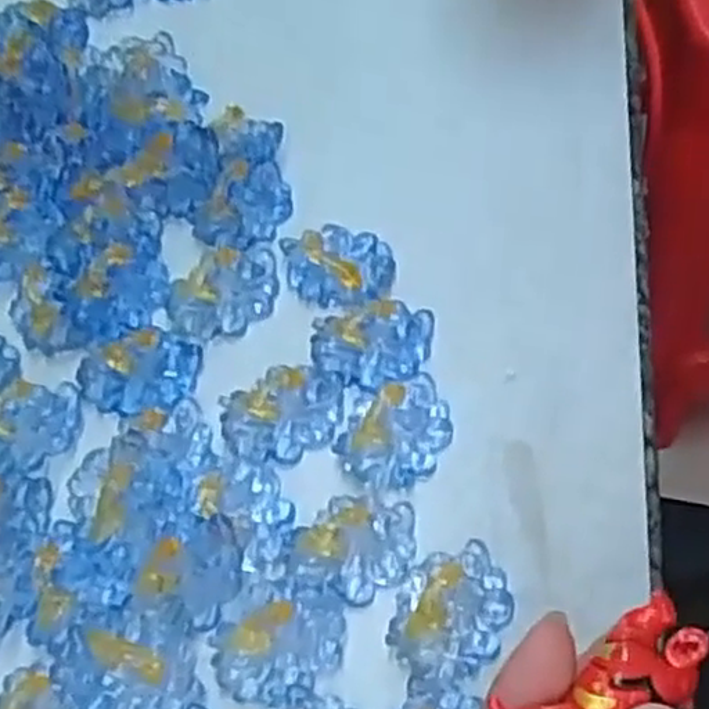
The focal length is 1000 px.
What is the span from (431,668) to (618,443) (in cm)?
8.7

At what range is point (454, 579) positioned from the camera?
0.889 feet

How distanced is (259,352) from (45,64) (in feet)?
0.48

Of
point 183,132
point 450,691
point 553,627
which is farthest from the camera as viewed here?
point 183,132

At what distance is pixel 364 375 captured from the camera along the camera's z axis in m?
0.31

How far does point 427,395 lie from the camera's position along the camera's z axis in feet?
1.00

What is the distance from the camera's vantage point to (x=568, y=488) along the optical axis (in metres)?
0.28

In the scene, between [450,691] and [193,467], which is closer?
[450,691]

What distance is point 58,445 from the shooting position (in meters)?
0.31

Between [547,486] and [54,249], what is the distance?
0.18 metres

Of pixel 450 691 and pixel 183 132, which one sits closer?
pixel 450 691

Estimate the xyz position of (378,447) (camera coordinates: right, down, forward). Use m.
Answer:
(0.007, 0.028, 0.292)

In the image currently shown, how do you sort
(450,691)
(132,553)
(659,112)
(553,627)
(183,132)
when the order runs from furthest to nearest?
(659,112) → (183,132) → (132,553) → (450,691) → (553,627)

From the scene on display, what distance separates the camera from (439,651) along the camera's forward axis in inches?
10.21

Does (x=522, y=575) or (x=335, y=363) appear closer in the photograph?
(x=522, y=575)

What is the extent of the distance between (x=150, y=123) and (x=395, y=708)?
0.21 m

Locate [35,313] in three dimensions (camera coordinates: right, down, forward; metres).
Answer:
(-0.102, -0.012, 0.333)

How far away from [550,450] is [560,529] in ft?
0.08

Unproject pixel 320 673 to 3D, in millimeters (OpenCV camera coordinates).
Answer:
(-9, 86, 263)

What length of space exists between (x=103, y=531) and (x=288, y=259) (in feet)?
0.36

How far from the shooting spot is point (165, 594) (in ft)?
0.90

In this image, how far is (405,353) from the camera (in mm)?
314

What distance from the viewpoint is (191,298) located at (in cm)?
33.1
